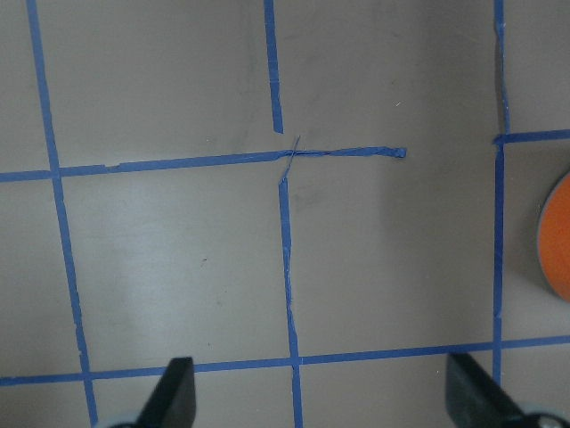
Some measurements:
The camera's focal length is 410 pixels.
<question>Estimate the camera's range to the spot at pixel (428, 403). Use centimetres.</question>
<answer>about 50.3 centimetres</answer>
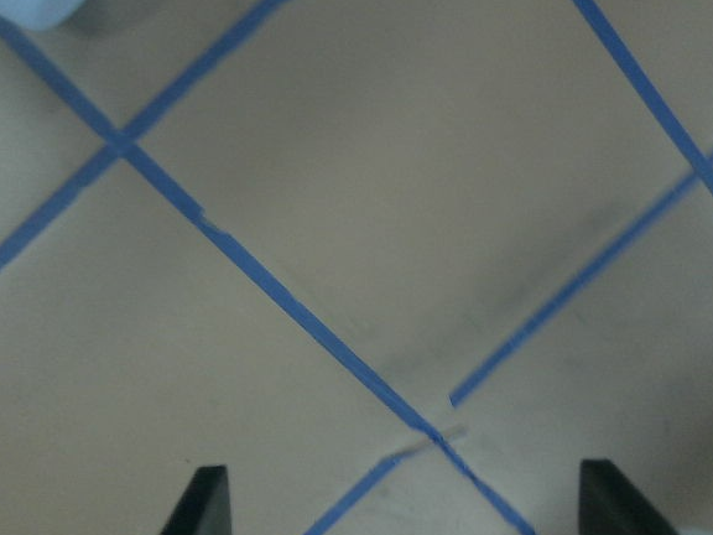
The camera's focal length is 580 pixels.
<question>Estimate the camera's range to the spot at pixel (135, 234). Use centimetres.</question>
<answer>about 31.2 centimetres</answer>
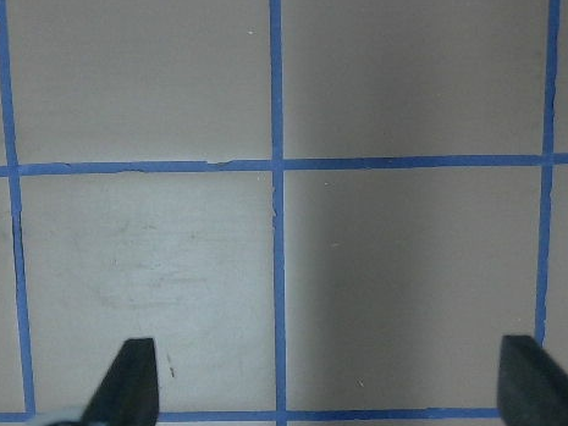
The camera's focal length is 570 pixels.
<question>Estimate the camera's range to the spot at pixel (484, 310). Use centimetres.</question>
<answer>about 51.6 centimetres</answer>
